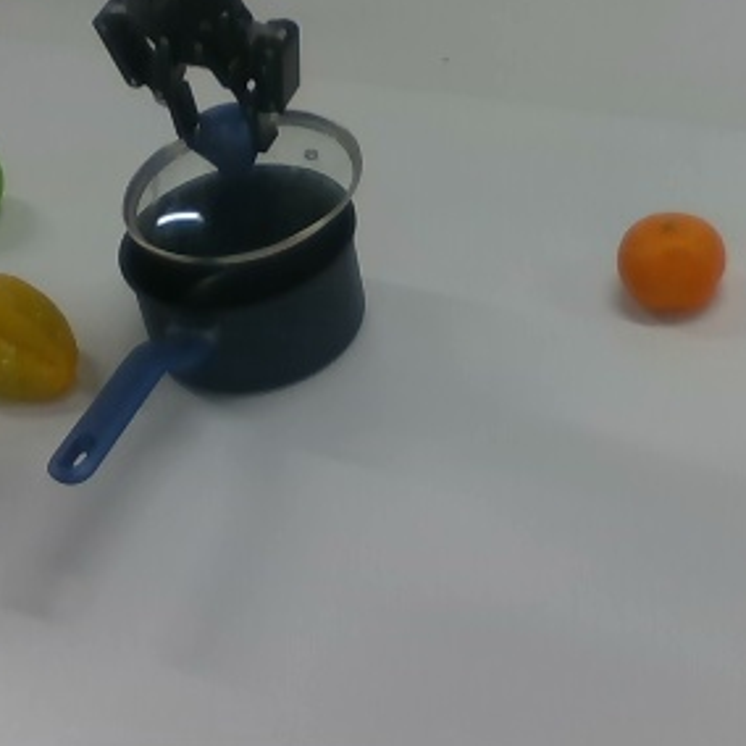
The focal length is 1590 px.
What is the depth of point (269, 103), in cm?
102.9
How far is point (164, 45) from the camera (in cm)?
101.9
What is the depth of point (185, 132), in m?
1.09
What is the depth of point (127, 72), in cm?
106.6
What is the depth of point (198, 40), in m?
1.00
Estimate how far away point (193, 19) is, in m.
0.97
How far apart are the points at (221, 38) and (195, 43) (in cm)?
1.7
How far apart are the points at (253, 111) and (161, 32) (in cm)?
7.9
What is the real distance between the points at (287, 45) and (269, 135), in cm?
8.1
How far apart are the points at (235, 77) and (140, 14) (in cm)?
7.7
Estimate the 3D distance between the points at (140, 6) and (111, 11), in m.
0.07
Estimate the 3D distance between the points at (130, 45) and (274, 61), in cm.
11.6
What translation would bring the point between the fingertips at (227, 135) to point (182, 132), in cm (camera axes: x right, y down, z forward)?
-3.1, -0.2, 0.1
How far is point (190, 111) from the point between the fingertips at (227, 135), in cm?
3.1
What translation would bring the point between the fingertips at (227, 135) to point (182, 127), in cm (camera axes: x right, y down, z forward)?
-3.0, -0.5, -0.1
